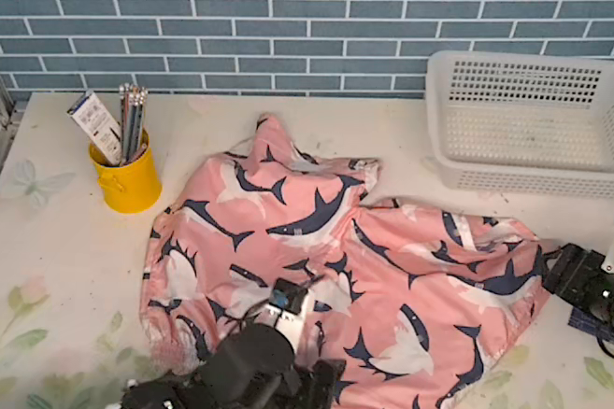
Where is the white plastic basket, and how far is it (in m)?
(516, 124), 1.214 m
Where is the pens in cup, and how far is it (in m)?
(132, 99), 0.998 m
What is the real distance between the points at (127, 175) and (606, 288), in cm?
65.8
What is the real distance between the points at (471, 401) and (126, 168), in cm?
57.5
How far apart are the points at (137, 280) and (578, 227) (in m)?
0.67
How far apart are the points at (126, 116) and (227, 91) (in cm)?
28.3
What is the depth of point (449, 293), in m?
0.96
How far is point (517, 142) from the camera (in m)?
1.18
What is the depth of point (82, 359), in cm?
92.5
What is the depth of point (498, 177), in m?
1.04
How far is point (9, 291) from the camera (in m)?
1.00
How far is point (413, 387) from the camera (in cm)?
86.7
